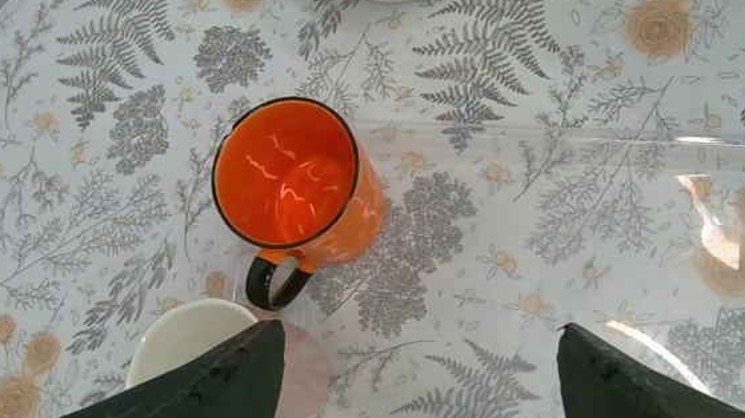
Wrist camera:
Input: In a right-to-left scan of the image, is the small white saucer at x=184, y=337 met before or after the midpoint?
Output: after
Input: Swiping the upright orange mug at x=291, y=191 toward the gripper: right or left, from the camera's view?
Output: right
